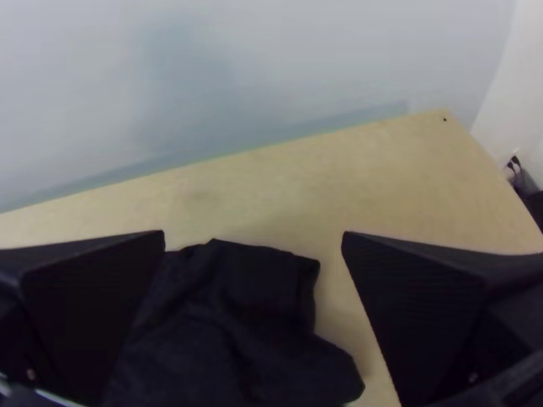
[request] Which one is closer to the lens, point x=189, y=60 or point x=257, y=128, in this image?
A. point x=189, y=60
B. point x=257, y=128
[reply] A. point x=189, y=60
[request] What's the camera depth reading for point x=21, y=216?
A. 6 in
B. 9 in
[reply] B. 9 in
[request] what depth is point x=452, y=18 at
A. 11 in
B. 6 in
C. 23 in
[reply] A. 11 in
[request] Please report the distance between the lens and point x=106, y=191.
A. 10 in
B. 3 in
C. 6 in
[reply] A. 10 in
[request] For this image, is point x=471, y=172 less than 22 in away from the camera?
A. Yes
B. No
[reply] A. Yes
